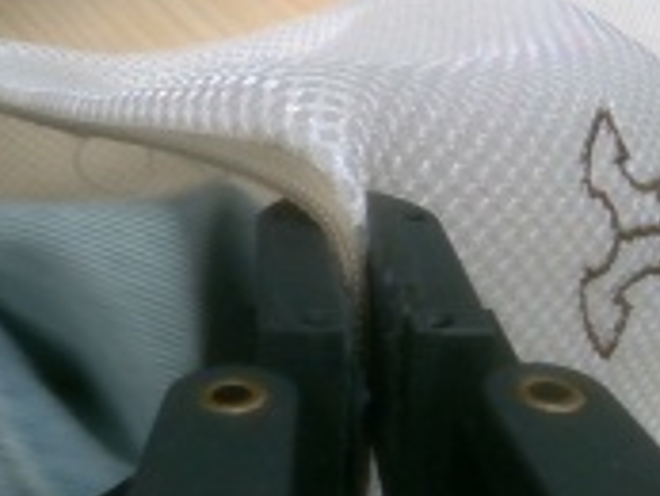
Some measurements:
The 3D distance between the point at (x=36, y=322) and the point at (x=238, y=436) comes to 0.072 meters.
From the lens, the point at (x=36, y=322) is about 0.126 meters away.
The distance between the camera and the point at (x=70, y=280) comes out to 0.125 meters.
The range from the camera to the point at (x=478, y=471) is 0.071 meters.
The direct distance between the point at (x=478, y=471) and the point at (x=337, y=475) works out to 0.013 meters.
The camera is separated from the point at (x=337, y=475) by 0.078 meters.
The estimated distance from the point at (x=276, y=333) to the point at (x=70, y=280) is 0.060 meters.
